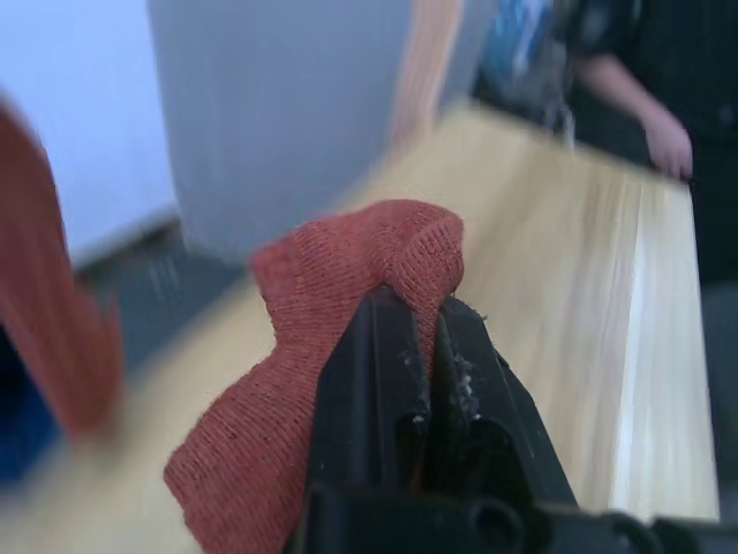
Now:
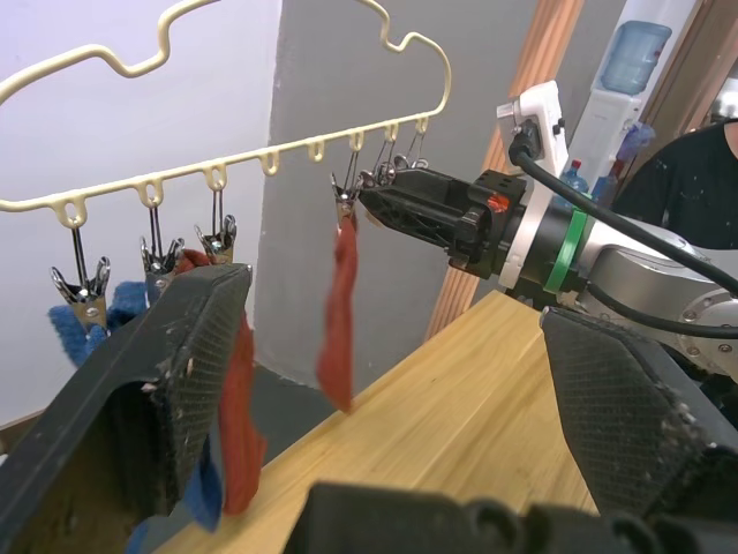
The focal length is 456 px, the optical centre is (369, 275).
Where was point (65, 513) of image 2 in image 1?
on the gripper
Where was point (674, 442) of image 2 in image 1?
on the gripper
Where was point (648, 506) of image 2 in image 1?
on the gripper
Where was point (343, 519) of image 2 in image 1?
on the gripper
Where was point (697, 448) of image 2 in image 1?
on the gripper
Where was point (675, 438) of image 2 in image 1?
on the gripper
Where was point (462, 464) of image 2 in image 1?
hidden
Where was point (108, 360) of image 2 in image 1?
on the gripper
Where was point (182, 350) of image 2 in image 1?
on the gripper
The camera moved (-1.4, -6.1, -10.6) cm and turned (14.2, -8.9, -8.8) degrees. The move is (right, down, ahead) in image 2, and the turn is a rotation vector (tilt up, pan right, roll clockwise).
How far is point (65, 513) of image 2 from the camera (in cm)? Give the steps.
In image 1: it moves with the camera, so can't triangulate
Depth by eye ≈ 5.4 cm
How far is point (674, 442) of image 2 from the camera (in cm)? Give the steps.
In image 1: it moves with the camera, so can't triangulate
Depth by eye ≈ 6.4 cm
